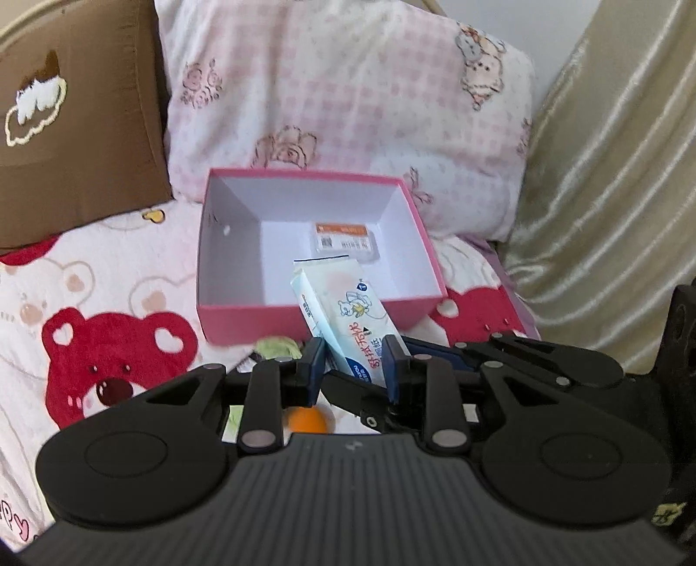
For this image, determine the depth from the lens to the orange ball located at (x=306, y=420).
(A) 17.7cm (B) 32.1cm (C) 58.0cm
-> (B)
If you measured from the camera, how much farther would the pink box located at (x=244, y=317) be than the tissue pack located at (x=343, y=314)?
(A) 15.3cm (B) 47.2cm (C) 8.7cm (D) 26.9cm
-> (A)
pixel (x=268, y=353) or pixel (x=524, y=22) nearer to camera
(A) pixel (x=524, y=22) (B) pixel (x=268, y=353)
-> (B)
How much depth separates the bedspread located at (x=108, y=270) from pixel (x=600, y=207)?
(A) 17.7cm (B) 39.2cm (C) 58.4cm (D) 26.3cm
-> (D)
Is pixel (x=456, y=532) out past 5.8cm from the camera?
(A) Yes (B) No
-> (B)
